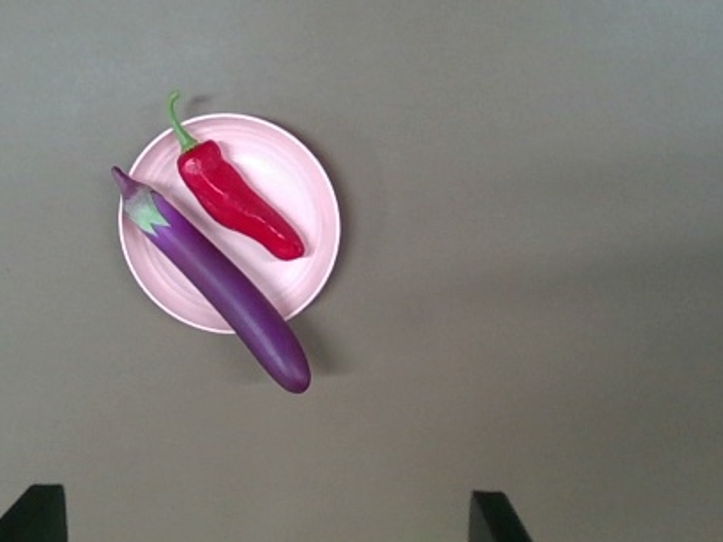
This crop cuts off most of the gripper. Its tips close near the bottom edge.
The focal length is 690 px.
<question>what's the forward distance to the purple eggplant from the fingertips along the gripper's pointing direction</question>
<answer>In the pointing direction, the distance still to close between the jaws and the purple eggplant is 42.8 centimetres.</answer>
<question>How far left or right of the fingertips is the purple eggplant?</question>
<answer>The left-right offset of the purple eggplant with respect to the end effector is 7.0 centimetres to the left.</answer>
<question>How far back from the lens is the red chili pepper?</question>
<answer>Measured from the camera, the red chili pepper is 58.4 centimetres away.</answer>
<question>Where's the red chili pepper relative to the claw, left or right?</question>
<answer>The red chili pepper is positioned to the gripper's left.</answer>
